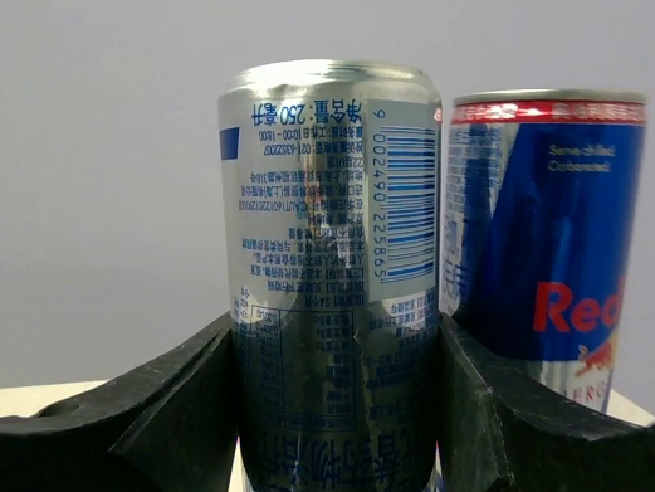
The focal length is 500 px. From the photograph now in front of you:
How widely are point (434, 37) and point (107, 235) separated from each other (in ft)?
0.913

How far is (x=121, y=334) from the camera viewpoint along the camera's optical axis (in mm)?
386

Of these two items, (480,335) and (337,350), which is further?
(480,335)

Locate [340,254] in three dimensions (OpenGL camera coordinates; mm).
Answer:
(3, -2, -101)

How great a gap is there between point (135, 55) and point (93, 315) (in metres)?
0.191

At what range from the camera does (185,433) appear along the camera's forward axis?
0.091m

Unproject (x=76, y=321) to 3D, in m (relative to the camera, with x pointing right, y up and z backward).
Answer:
(-0.190, -0.057, -0.382)

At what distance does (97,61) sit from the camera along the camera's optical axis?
346 millimetres

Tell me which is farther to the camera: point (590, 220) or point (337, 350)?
point (590, 220)

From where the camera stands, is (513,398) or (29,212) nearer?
(513,398)

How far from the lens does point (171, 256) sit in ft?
1.237

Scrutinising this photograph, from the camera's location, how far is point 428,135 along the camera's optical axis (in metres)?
0.108

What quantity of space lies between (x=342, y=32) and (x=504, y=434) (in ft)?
1.099

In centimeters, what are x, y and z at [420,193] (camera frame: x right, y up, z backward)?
(2.0, 1.2, -10.8)

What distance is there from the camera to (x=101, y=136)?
0.356 meters

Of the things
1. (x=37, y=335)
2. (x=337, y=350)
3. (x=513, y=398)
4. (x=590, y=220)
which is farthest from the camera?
(x=37, y=335)

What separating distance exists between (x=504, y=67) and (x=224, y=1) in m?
0.205

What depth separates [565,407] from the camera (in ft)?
0.246

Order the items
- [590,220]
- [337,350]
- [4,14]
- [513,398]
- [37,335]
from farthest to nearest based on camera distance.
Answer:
[37,335] → [4,14] → [590,220] → [337,350] → [513,398]

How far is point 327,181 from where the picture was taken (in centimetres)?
9.9

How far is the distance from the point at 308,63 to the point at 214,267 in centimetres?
29.9

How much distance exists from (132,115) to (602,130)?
316mm

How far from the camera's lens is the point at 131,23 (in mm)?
342
